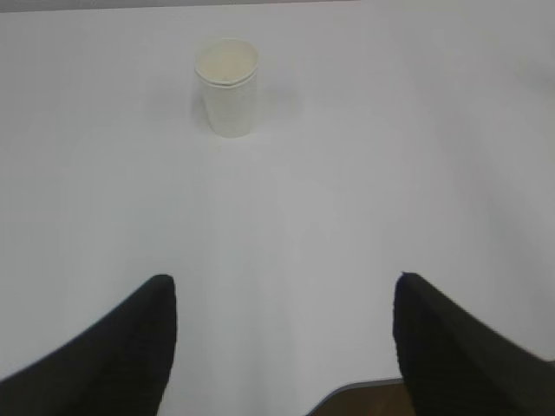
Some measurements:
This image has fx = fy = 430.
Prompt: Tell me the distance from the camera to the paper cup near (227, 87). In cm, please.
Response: around 42.3 centimetres

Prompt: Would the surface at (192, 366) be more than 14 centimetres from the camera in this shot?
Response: yes

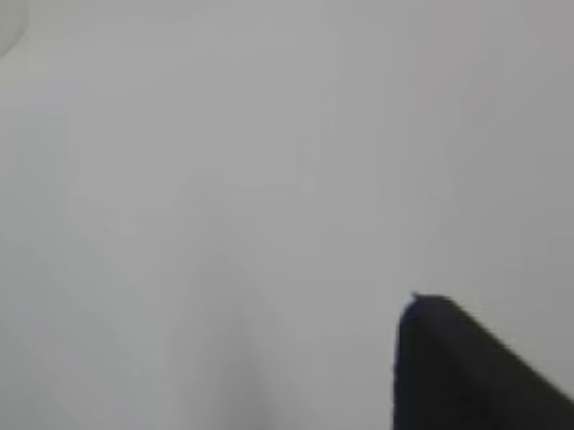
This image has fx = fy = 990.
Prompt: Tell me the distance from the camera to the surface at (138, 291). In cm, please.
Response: around 20.8 centimetres

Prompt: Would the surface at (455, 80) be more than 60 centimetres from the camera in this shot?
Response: no

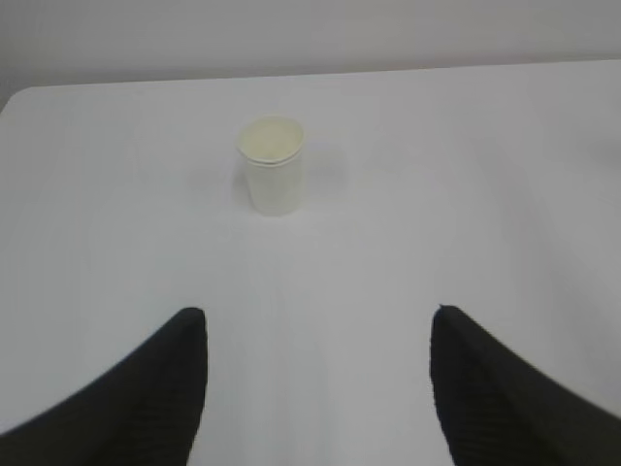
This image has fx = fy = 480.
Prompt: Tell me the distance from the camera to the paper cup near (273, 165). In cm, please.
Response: around 45.0 centimetres

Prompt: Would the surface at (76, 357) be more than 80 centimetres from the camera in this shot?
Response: no

